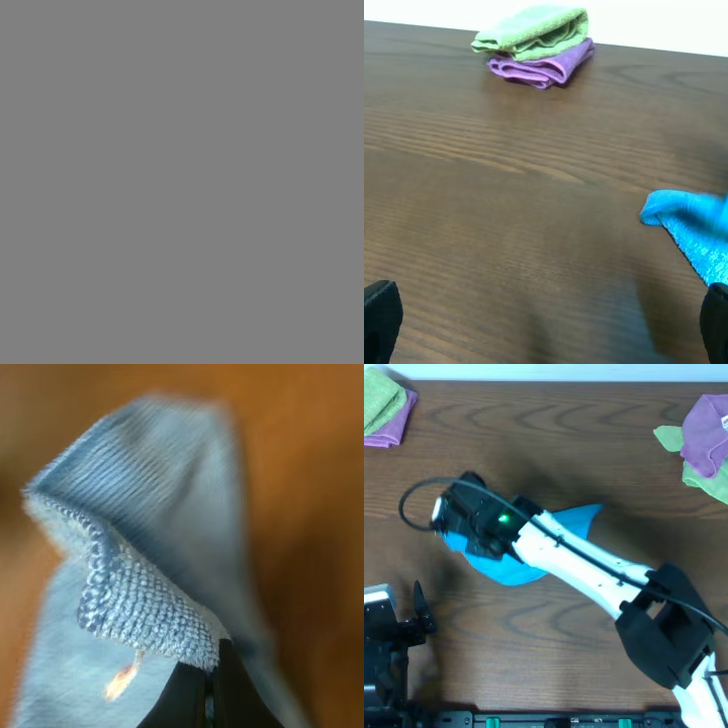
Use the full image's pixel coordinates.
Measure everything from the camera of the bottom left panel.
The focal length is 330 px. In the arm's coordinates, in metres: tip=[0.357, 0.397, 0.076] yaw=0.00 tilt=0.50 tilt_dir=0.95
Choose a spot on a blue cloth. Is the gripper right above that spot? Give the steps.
Blue cloth: pixel (158, 536)
Going straight down, the gripper lands at: (156, 605)
Offset right in the picture ≈ 0.000 m
Offset up in the picture ≈ 0.037 m
Picture right, in the arm's axes = (cos(yaw), sin(yaw)) = (cos(0.00), sin(0.00)) = (1.000, 0.000)
Picture up, in the arm's axes = (-sin(yaw), cos(yaw)) = (0.000, 1.000)
Move = offset right × picture right + offset up × picture up = 0.000 × (1.000, 0.000) + 0.037 × (0.000, 1.000) = (0.000, 0.037) m
New position = tip + move = (0.357, 0.397) + (0.000, 0.037) = (0.357, 0.434) m
Length of the move = √(0.000² + 0.037²) = 0.037 m
Lined up (within 0.02 m)? 0.037 ≥ 0.02, so no
